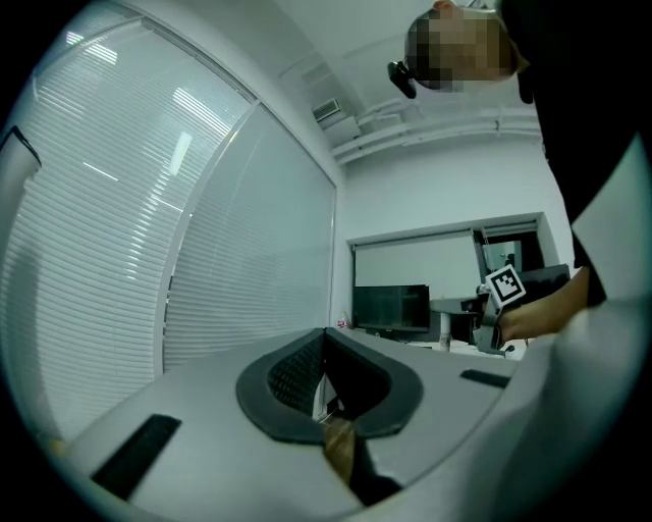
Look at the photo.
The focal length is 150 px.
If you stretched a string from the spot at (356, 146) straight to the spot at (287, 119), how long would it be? My estimate is 83.9 cm.
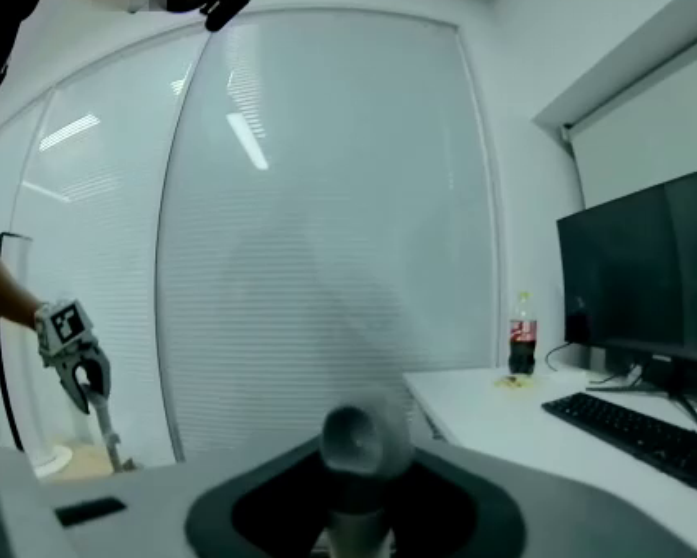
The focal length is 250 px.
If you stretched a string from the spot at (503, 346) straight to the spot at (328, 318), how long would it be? My estimate is 58.9 cm.
